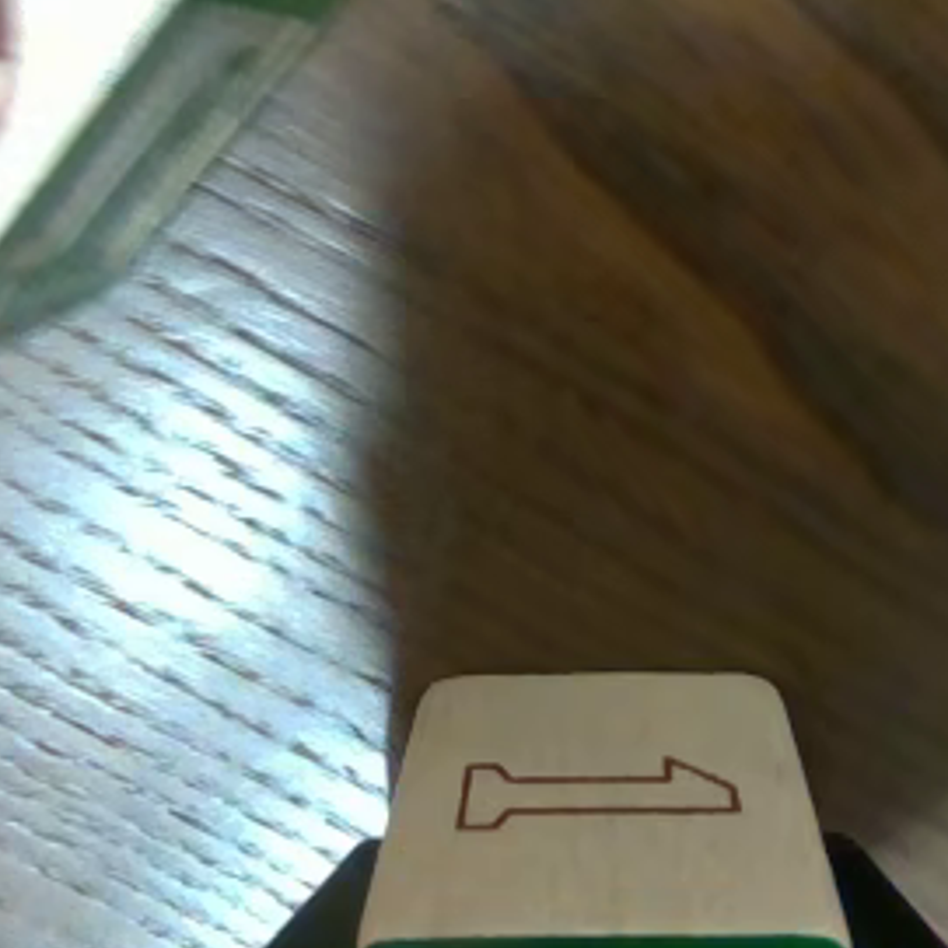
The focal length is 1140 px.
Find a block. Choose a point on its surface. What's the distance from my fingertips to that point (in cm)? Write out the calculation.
Where the fingertips would meet: pixel (571, 907), depth ~ 9.5 cm
Block: pixel (599, 942), depth ~ 6.7 cm
Forward = object depth - fingertip depth = 6.7 - 9.5 = -2.8 cm
Right of the fingertips ~ 0.2 cm
Down from the fingertips ~ -0.8 cm
Straight-line distance = sqrt(forward**2 + right**2 + down**2) = sqrt((-2.8)**2 + 0.2**2 + (-0.8)**2) = 2.9 cm
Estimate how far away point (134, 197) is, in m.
0.067
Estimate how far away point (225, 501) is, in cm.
8.9
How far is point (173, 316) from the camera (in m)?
0.084
